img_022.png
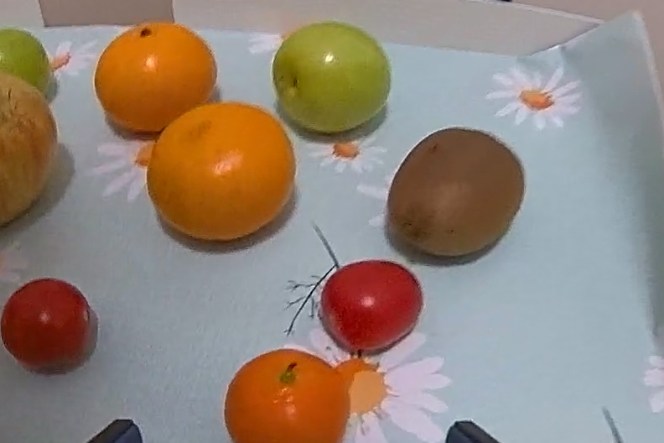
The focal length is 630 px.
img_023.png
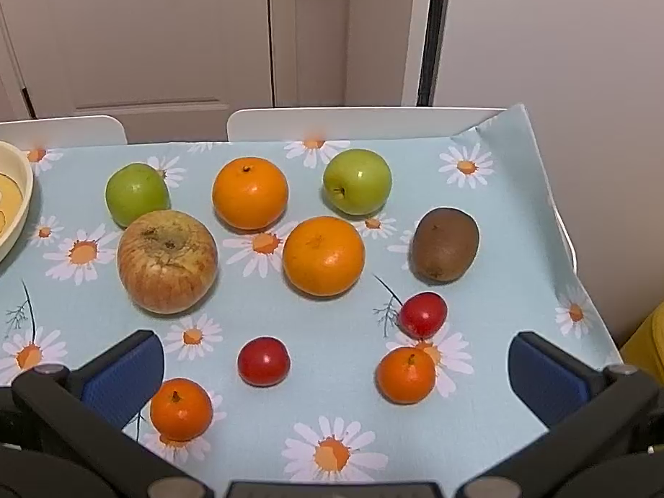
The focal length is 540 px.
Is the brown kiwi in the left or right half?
right
